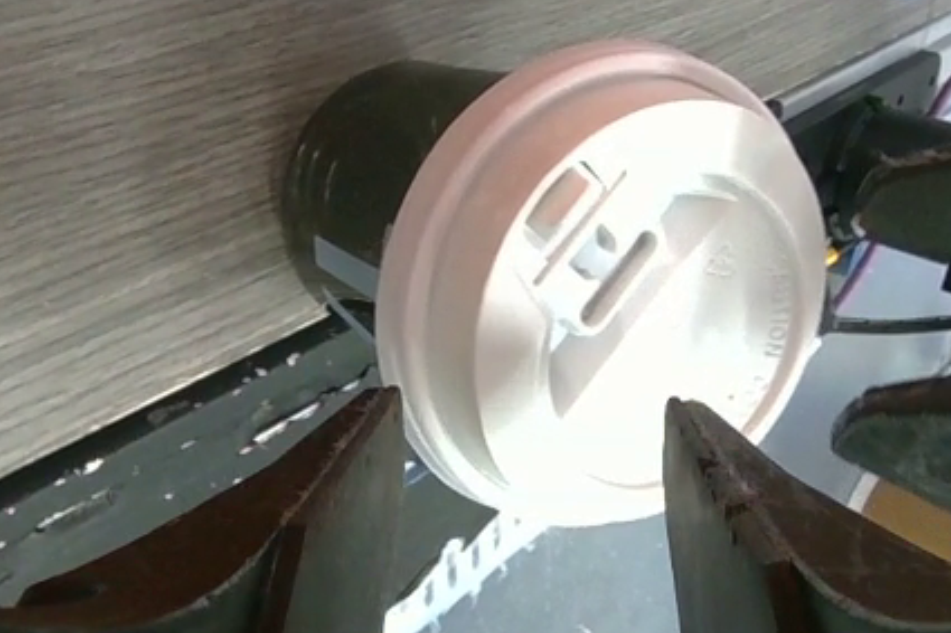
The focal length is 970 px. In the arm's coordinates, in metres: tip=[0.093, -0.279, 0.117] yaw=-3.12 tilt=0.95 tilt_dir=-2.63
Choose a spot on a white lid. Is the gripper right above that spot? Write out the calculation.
White lid: at (603, 262)
Spot straight below the gripper: (499, 398)
Offset right in the picture ≈ 0.025 m
Offset up in the picture ≈ 0.014 m
Picture right, in the arm's axes = (cos(yaw), sin(yaw)) = (cos(-3.12), sin(-3.12)) = (-1.000, -0.022)
Picture up, in the arm's axes = (-sin(yaw), cos(yaw)) = (0.022, -1.000)
Move = offset right * picture right + offset up * picture up = 0.025 * (-1.000, -0.022) + 0.014 * (0.022, -1.000) = (-0.025, -0.015) m
New position = tip + move = (0.093, -0.279) + (-0.025, -0.015) = (0.068, -0.294) m
Length of the move = sqrt((-0.025)^2 + (-0.015)^2) = 0.029 m
Lined up (within 0.02 m)? 0.029 >= 0.02, so no
